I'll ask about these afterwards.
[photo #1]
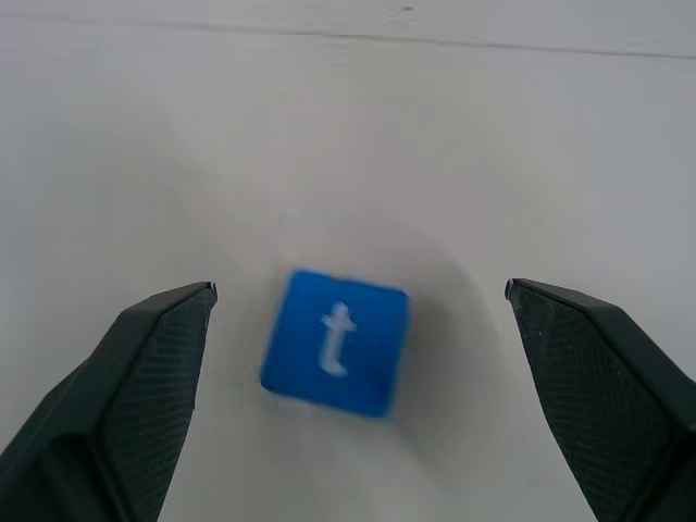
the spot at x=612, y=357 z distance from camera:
6.5 centimeters
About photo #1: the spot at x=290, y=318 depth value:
10.6 centimeters
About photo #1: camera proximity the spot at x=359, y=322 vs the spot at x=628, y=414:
The spot at x=628, y=414
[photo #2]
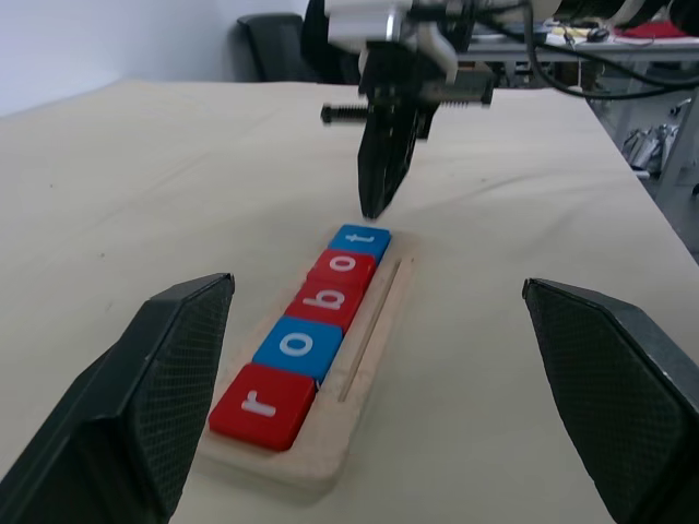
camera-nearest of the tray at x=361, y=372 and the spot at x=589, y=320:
The spot at x=589, y=320
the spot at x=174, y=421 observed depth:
7.0 centimeters
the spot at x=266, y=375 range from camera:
18.2 centimeters
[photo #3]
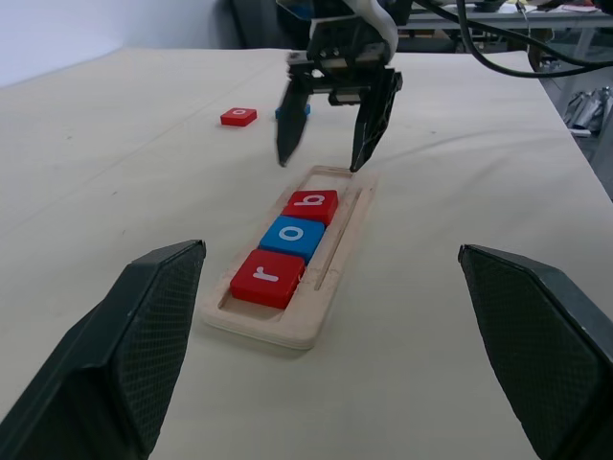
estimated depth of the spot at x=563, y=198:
27.4 centimeters
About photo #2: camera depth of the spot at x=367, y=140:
26.6 centimeters
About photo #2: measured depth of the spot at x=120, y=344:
6.5 centimeters
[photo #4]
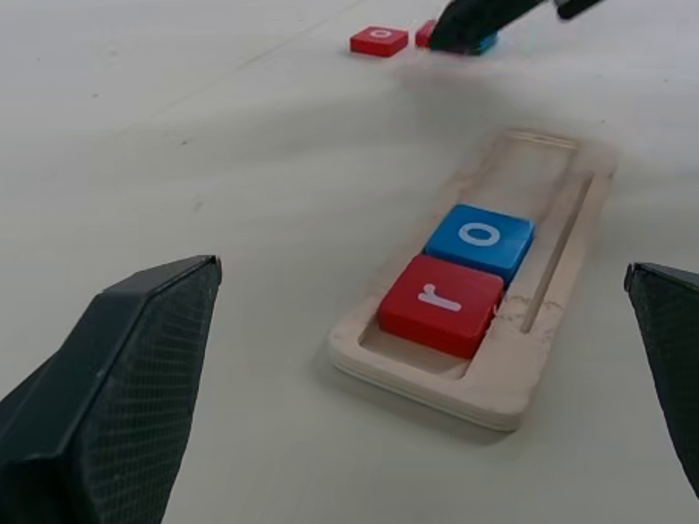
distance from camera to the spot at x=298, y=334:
20.8 centimeters
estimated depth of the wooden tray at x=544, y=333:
19.3 centimeters
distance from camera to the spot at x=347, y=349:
19.1 centimeters
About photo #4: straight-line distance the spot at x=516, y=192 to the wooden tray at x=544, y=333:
9.0 centimeters
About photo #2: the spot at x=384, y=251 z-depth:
28.1 centimeters
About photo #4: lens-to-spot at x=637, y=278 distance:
9.9 centimeters
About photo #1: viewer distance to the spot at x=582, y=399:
7.1 centimeters
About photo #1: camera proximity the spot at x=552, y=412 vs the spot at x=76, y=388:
The spot at x=76, y=388
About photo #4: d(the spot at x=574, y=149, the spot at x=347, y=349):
17.5 centimeters
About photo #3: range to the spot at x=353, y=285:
21.3 centimeters
